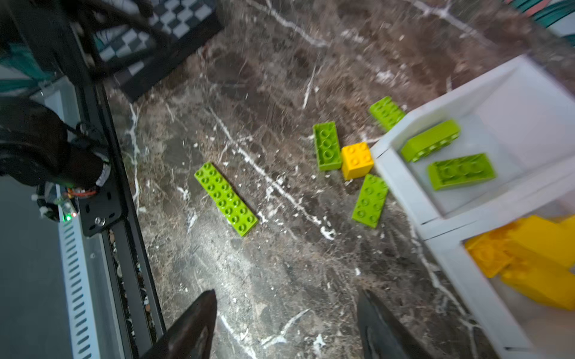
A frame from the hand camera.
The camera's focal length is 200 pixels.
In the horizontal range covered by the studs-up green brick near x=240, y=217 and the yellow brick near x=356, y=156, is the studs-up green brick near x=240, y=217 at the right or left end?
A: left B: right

A: left

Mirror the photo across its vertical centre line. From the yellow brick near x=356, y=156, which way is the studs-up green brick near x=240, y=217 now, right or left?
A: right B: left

A: right

